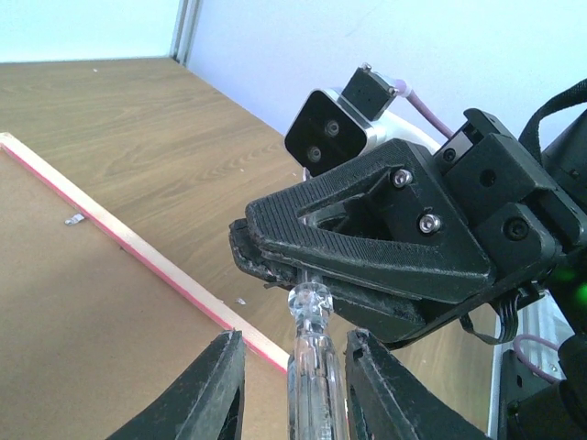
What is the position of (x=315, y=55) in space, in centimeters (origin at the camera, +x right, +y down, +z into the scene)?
(4.0, -28.1, 59.6)

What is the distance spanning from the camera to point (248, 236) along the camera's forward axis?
4.60 inches

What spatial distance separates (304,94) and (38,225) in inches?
18.48

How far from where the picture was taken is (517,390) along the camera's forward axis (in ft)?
1.251

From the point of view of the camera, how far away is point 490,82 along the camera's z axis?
0.495 meters

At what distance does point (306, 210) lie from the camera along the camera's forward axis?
0.117m

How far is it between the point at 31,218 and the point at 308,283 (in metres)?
0.295

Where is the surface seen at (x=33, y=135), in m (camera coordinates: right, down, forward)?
(-0.281, -0.096, 0.386)

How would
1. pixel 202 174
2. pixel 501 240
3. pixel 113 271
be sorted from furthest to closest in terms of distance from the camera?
pixel 202 174 > pixel 113 271 > pixel 501 240

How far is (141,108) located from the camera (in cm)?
51.1

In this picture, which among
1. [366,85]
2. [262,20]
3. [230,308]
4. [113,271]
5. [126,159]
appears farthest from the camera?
[262,20]

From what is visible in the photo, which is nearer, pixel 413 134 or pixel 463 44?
pixel 413 134

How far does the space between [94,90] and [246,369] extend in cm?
43.8

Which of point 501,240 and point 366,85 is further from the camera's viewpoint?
point 366,85

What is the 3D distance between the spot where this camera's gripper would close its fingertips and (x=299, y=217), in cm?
4.1

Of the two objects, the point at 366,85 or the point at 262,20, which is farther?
the point at 262,20

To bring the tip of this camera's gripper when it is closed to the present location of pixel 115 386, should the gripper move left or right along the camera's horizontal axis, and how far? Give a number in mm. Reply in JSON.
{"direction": "left", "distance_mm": 117}

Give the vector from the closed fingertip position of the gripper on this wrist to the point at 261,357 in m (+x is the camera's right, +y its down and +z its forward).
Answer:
(-0.026, 0.076, 0.203)

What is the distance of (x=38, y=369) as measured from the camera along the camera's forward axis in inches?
8.81

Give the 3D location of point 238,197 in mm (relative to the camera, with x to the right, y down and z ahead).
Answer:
(-67, -33, 448)

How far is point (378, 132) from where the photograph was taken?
0.179 m

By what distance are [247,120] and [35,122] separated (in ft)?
1.007

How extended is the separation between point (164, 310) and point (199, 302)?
28 mm

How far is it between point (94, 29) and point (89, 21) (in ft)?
0.051

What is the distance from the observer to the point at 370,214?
152 mm

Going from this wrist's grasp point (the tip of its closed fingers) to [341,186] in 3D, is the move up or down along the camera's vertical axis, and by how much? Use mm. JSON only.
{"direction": "up", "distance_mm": 47}

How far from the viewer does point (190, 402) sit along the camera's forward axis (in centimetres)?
6.1
